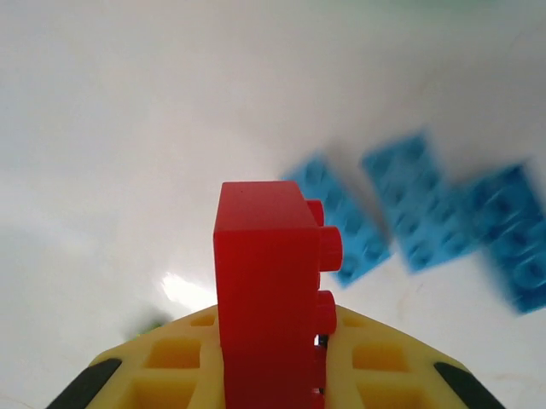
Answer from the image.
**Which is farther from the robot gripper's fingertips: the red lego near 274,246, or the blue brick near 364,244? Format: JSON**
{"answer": "blue brick"}

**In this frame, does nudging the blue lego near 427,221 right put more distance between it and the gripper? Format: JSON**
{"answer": true}

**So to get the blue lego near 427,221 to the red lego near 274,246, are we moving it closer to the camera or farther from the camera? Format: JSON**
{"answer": "closer"}

